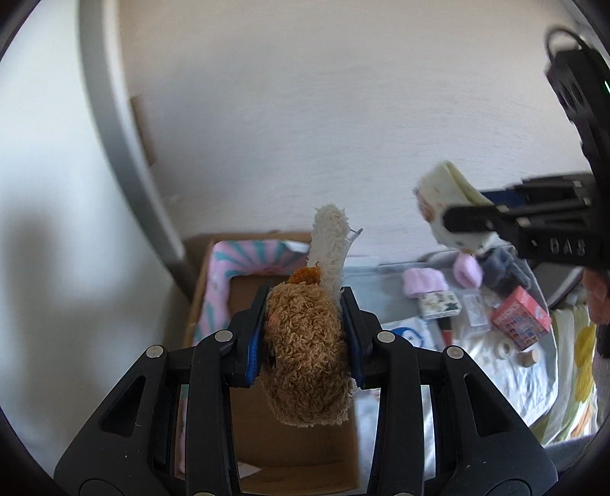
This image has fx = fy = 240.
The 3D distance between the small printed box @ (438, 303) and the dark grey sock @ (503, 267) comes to 17.6 centimetres.
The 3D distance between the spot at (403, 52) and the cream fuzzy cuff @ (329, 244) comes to 19.1 centimetres.
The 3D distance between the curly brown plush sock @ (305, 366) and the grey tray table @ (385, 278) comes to 32.5 centimetres.
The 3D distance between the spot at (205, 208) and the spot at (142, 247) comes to 9.1 centimetres.
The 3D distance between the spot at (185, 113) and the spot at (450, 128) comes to 27.7 centimetres.
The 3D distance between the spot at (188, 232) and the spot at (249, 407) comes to 24.2 centimetres.
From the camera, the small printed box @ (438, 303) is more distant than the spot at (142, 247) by 11.0 centimetres.
